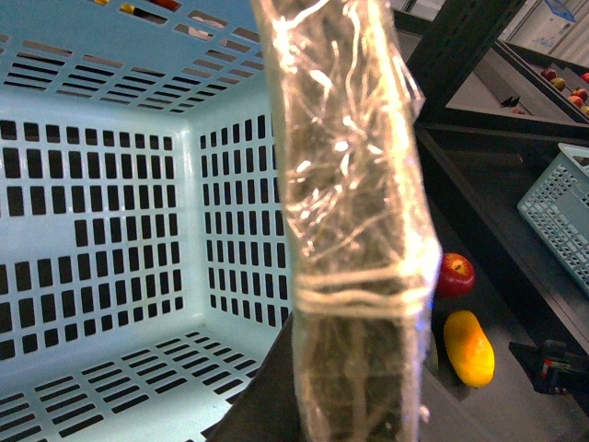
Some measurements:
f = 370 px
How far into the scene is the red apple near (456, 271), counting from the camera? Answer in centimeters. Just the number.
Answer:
65.5
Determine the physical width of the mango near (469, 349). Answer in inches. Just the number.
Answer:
2.7
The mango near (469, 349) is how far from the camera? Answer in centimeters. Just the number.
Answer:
58.1
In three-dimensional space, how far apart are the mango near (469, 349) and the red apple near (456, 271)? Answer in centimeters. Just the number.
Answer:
13.8
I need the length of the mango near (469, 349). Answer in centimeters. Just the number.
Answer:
12.0
